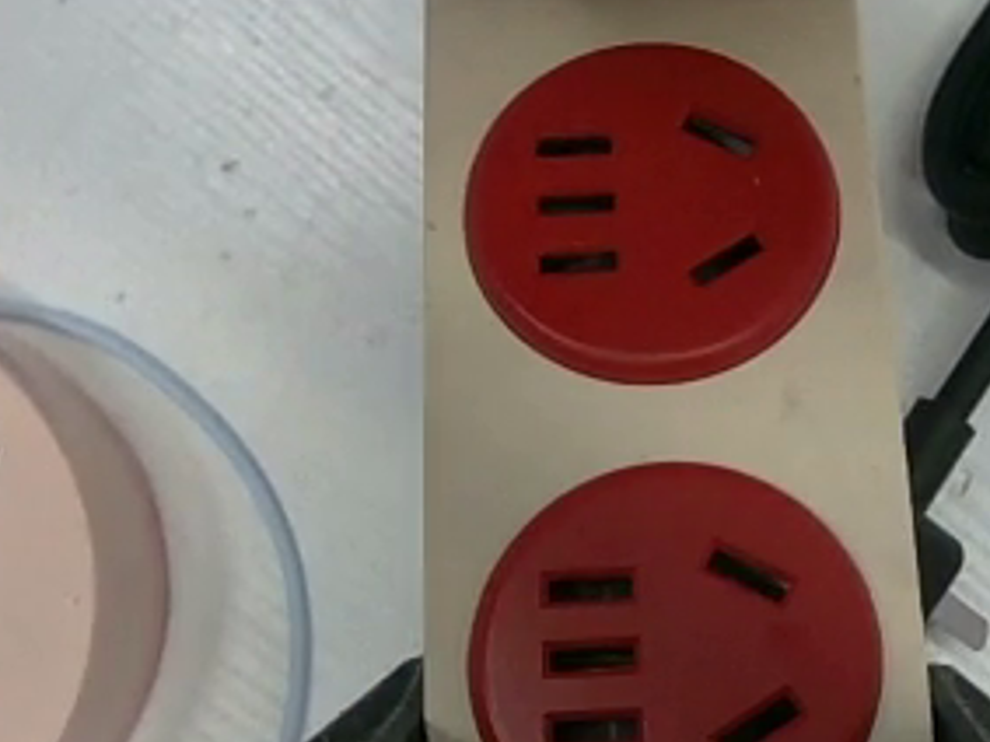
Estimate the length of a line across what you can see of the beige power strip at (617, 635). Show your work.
Real span: about 4.5 cm
Endpoints: (427, 638), (917, 632)
Span in pixels = sqrt((917 - 427)^2 + (638 - 632)^2) = 490 px
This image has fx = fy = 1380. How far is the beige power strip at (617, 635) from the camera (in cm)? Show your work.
Depth = focal length * real span / span in pixels = 1380 * 4.5 / 490 = 12.7 cm
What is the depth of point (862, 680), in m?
0.121
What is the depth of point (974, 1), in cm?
25.3
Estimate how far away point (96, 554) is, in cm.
21.9
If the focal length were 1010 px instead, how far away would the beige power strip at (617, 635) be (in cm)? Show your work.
Depth = focal length * real span / span in pixels = 1010 * 4.5 / 490 = 9.3 cm
